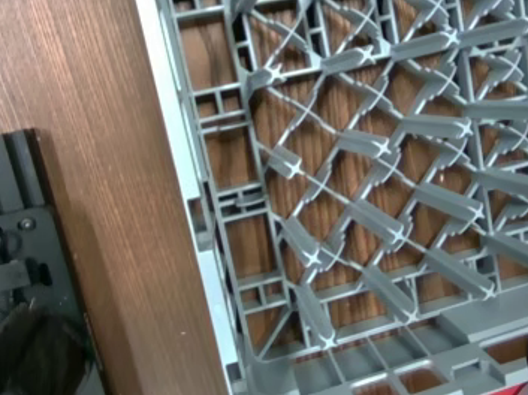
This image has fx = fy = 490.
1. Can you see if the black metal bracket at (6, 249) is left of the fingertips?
yes
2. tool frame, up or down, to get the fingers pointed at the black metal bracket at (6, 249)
down
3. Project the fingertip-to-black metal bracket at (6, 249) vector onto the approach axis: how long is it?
18.0 cm
